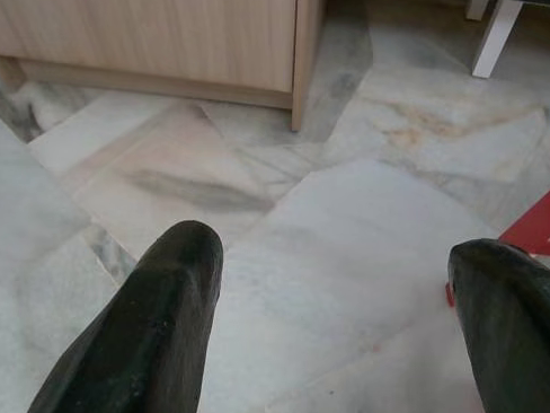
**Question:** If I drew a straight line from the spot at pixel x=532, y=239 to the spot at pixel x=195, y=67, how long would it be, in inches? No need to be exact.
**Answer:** Just about 23 inches.

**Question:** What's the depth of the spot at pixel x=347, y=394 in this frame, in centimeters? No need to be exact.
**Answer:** The camera is 57 centimeters from the spot at pixel x=347, y=394.

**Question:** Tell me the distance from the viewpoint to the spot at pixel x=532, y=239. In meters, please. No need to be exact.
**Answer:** I'd estimate 0.48 meters.

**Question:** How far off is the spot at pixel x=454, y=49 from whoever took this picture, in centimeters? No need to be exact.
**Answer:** Estimated at 103 centimeters.

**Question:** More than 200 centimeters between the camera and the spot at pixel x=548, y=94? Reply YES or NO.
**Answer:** NO

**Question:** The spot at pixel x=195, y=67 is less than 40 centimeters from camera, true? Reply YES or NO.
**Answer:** NO

